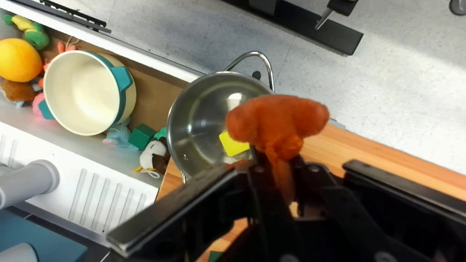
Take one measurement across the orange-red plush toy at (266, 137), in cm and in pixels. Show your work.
Actual span ≈ 4.5 cm
Edge pixels: (225, 120), (299, 152)
Span in pixels = √((299 - 225)² + (152 - 120)²) = 81 px
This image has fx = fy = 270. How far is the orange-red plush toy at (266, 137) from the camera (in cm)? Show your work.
Distance from the camera = focal length × actual span / span in pixels = 270 × 4.5 / 81 = 15.0 cm
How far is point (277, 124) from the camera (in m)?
0.144
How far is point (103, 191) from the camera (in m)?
0.382
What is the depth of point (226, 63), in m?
0.950
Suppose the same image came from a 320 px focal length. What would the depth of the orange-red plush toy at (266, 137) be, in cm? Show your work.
Distance from the camera = focal length × actual span / span in pixels = 320 × 4.5 / 81 = 17.8 cm
